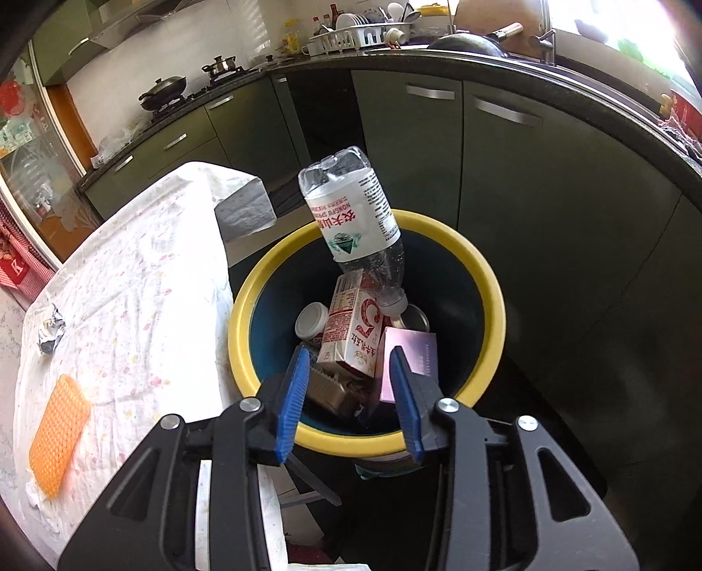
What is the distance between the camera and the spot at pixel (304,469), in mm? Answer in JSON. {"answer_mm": 512}
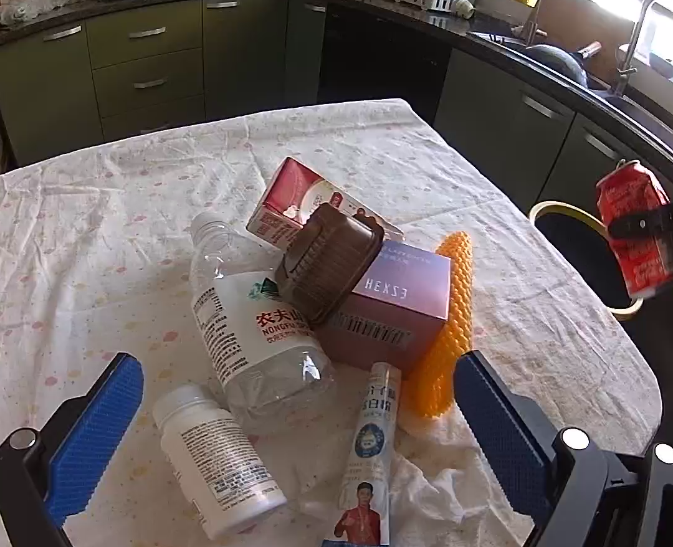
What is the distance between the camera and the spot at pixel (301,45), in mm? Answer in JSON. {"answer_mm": 1416}
